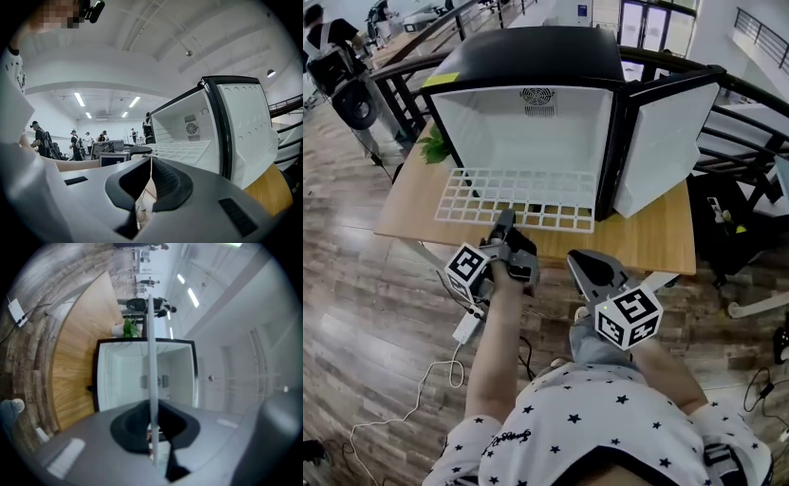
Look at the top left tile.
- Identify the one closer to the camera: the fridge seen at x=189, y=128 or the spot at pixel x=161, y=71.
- The nearer one is the fridge seen at x=189, y=128.
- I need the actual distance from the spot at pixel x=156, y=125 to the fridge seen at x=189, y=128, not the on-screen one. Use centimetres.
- About 24.0 centimetres apart.
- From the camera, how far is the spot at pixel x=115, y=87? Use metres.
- Estimated at 1.310 metres.
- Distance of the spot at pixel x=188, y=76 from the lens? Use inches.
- About 115.2 inches from the camera.
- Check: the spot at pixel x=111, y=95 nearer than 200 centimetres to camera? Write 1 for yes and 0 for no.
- 0
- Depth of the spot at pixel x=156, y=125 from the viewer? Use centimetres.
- Roughly 51.1 centimetres from the viewpoint.
